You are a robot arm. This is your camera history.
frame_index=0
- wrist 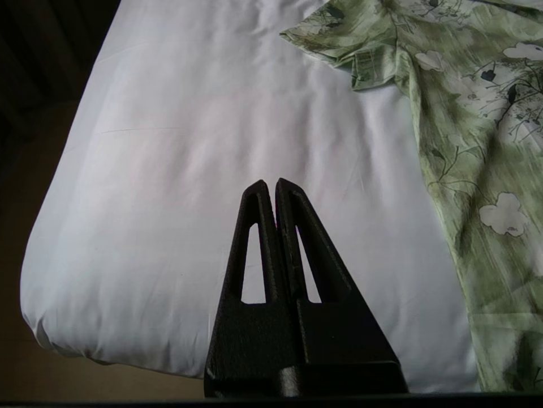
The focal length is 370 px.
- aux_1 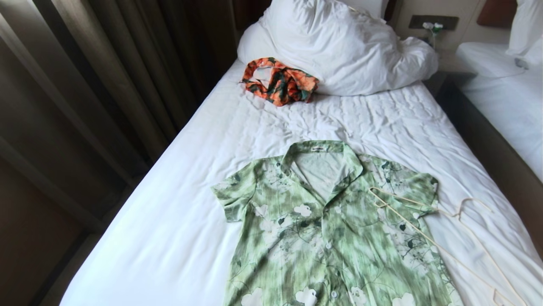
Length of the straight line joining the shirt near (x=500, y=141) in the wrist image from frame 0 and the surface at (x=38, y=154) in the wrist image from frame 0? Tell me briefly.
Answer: About 1.349m apart.
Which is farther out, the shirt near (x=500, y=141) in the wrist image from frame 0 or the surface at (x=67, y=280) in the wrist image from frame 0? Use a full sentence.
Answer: It would be the shirt near (x=500, y=141) in the wrist image from frame 0.
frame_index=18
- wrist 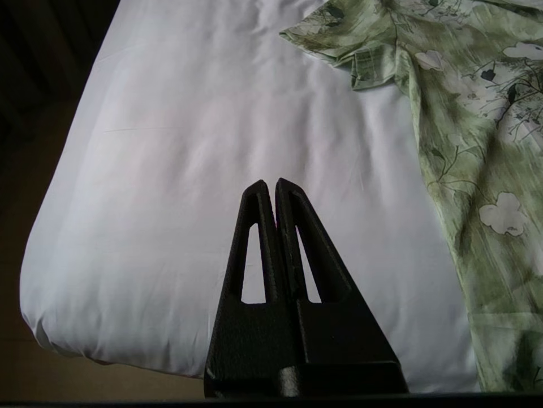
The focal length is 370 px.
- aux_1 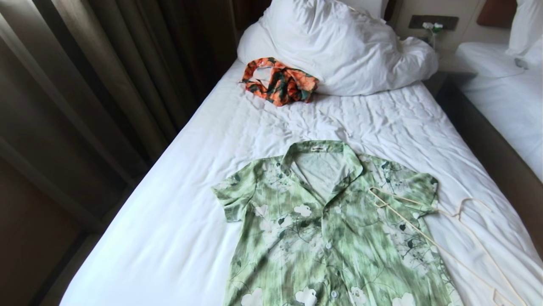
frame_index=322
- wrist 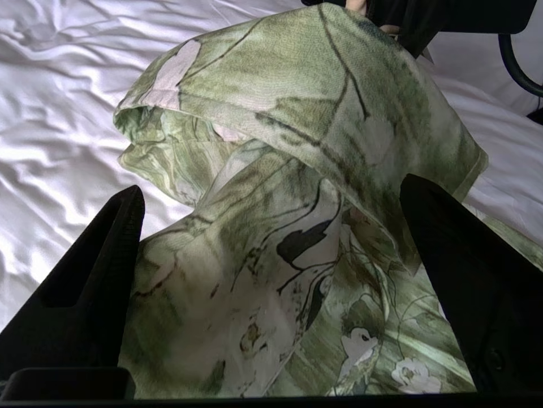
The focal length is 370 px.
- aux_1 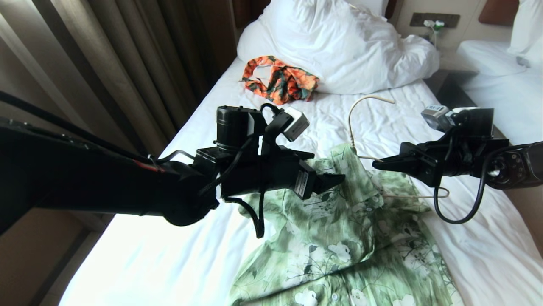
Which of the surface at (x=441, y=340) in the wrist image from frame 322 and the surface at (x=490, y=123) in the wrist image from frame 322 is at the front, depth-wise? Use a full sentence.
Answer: That would be the surface at (x=441, y=340) in the wrist image from frame 322.
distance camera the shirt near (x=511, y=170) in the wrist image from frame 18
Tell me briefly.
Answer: 0.388m.
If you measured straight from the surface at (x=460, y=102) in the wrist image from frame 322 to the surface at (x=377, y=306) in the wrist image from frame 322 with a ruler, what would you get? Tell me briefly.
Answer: Close to 0.383m.
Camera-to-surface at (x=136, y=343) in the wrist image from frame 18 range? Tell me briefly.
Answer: It's 0.295m away.
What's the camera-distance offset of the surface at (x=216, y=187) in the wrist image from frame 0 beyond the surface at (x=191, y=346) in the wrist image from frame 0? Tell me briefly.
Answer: Something like 0.061m.
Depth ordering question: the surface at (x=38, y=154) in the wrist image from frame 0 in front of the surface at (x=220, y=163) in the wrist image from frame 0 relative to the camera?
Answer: No.
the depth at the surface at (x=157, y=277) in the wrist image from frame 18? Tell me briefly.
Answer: Somewhere near 0.301m.
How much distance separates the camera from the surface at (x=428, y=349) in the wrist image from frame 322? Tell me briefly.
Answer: It's 0.354m away.
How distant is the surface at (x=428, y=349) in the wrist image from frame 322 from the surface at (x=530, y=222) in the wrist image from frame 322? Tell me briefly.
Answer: Estimated: 0.234m.
